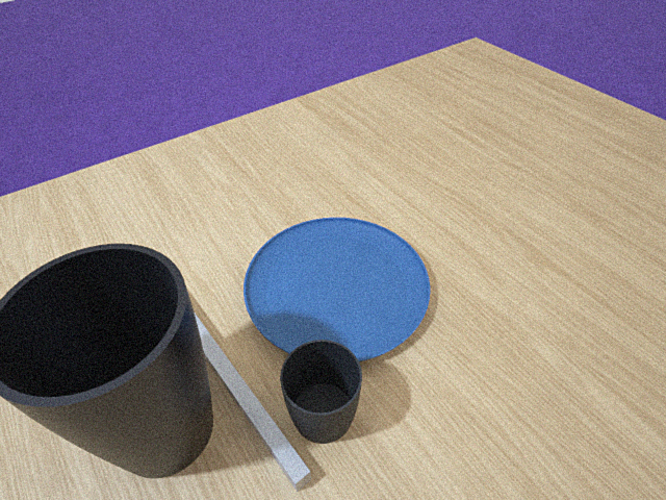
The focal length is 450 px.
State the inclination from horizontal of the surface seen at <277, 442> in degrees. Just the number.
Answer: 0
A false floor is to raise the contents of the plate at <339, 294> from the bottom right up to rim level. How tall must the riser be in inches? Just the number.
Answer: 0.4
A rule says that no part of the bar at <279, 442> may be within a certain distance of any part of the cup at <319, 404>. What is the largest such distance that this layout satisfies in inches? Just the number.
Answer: 0.4
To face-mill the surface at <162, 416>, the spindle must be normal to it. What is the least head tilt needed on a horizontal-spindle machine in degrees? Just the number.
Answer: 5
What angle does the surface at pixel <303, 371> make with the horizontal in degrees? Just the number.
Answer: 86
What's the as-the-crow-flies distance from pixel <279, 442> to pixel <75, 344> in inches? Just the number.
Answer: 5.2
